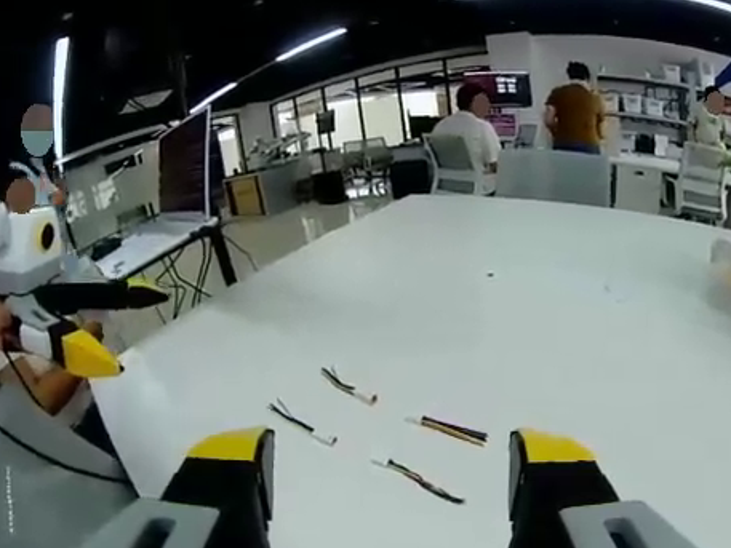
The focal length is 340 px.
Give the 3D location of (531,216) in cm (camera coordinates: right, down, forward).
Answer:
(47.7, -17.1, 87.9)

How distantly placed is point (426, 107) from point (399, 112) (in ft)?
1.652

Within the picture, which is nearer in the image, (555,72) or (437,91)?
(555,72)

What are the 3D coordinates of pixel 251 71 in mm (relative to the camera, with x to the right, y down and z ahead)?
(-1911, -3363, 4613)

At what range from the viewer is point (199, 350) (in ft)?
1.644

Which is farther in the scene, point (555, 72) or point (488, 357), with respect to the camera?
point (555, 72)

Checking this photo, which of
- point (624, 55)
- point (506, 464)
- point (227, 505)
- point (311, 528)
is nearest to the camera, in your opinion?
point (227, 505)

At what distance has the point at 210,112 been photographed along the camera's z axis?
23.87 inches

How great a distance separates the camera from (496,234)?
0.779m

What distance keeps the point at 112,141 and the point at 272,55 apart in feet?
10.541

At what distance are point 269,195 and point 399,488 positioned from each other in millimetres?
5007

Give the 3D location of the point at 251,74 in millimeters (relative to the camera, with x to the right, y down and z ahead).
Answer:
(-1925, -3338, 4676)

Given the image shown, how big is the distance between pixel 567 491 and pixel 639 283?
592 millimetres

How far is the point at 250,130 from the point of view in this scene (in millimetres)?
5871

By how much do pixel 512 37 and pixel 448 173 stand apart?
3827 millimetres

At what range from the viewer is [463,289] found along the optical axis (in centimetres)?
55.0

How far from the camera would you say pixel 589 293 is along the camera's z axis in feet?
1.528

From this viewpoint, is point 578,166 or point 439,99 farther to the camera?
point 439,99

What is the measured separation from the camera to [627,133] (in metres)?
4.101

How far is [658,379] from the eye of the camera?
0.879 feet

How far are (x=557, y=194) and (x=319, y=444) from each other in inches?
47.78

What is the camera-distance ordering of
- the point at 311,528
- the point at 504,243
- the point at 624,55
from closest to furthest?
the point at 311,528 < the point at 504,243 < the point at 624,55

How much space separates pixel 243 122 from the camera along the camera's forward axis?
5.762 meters
